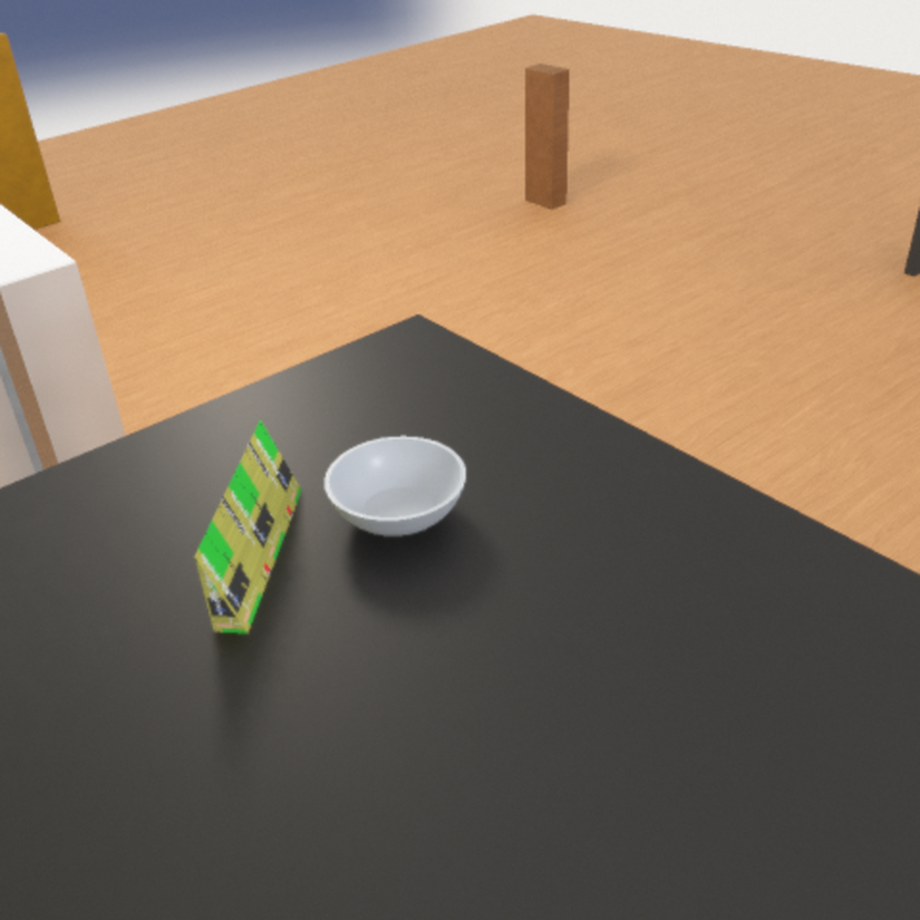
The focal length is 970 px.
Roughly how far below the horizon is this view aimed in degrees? 35
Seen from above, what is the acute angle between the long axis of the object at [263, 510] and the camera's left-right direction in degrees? 84
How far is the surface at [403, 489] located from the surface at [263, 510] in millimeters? 101
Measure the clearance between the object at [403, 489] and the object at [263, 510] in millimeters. 35
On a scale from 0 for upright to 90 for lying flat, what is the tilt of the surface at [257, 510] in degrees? 19
